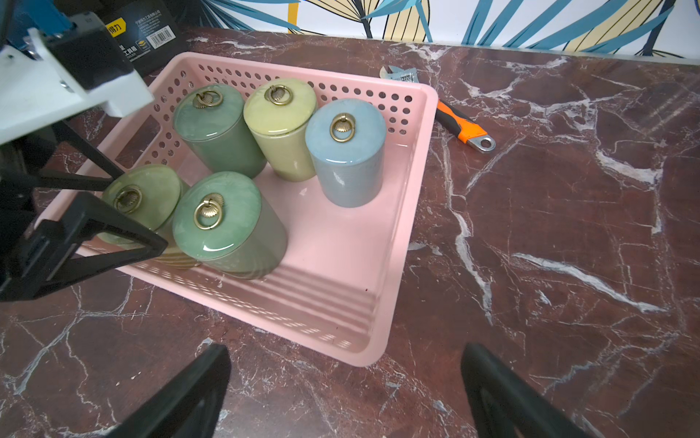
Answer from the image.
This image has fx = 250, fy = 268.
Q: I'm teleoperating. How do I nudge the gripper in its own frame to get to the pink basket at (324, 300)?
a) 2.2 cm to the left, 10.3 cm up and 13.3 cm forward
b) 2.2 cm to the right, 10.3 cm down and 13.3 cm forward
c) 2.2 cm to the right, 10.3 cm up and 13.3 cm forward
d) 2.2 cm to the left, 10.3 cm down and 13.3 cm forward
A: d) 2.2 cm to the left, 10.3 cm down and 13.3 cm forward
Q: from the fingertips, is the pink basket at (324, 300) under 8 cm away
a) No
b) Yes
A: a) No
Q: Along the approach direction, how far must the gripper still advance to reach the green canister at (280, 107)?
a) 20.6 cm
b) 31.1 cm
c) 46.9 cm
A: a) 20.6 cm
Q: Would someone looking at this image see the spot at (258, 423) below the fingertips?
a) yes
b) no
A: a) yes
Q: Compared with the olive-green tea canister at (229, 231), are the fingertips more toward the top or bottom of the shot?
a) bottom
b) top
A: a) bottom
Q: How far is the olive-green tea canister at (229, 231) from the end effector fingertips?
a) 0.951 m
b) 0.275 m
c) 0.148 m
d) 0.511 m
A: c) 0.148 m
